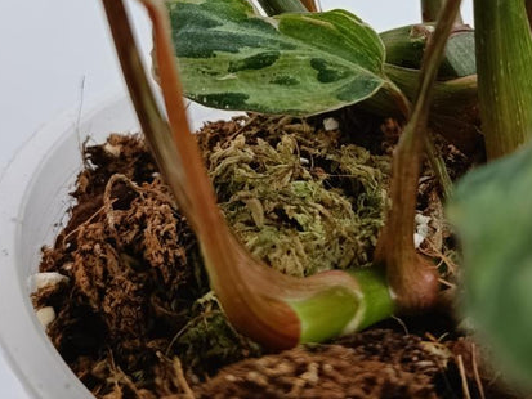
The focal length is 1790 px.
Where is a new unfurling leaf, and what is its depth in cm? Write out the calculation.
Position in the image: (272, 57)
Edge pixels: (174, 40), (398, 93)
Span in pixels = √((398 − 174)² + (93 − 40)²) = 230 px
True span ≈ 3.1 cm
Distance = focal length × true span / span in pixels = 1790 × 3.1 / 230 = 24.1 cm
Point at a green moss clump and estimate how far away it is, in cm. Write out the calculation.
Position in the image: (299, 193)
Edge pixels: (205, 143), (378, 236)
Span in pixels = √((378 − 205)² + (236 − 143)²) = 196 px
True span ≈ 3.0 cm
Distance = focal length × true span / span in pixels = 1790 × 3.0 / 196 = 27.4 cm
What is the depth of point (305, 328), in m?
0.23
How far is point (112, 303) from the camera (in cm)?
25.5
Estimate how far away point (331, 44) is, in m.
0.24
